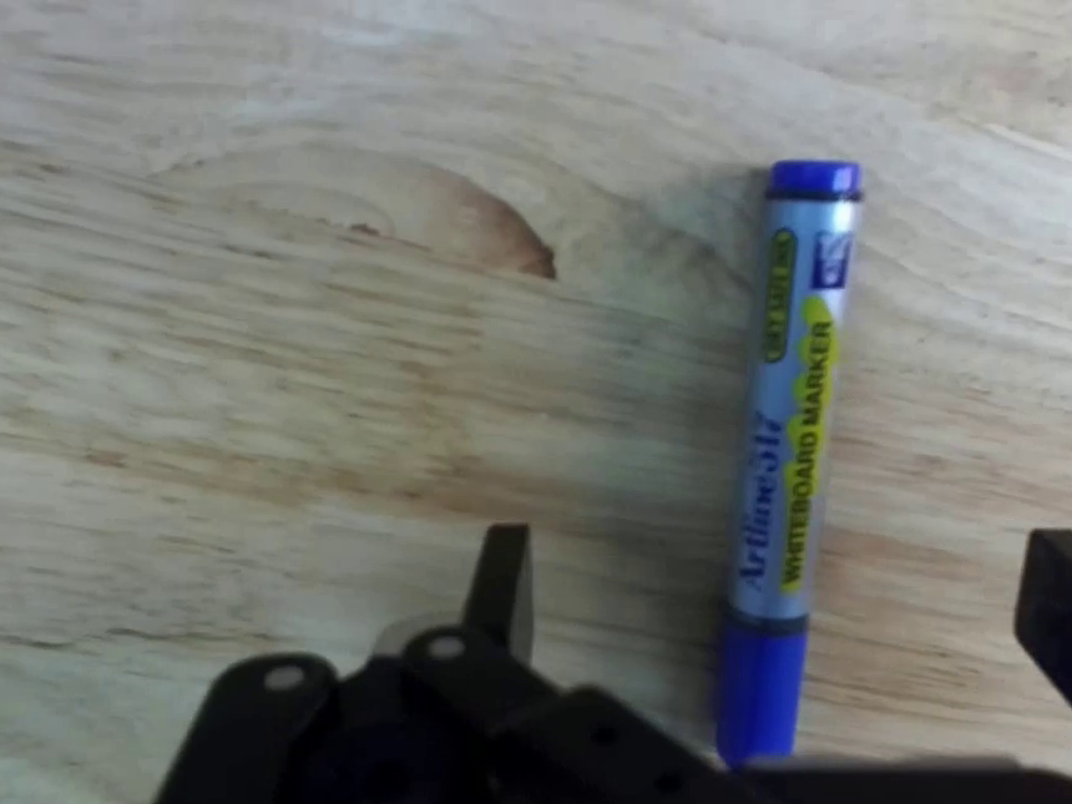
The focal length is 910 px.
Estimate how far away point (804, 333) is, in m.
0.174
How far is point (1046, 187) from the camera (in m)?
0.185
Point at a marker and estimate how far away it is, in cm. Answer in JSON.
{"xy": [813, 191], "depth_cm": 16.8}
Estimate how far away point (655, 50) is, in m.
0.172
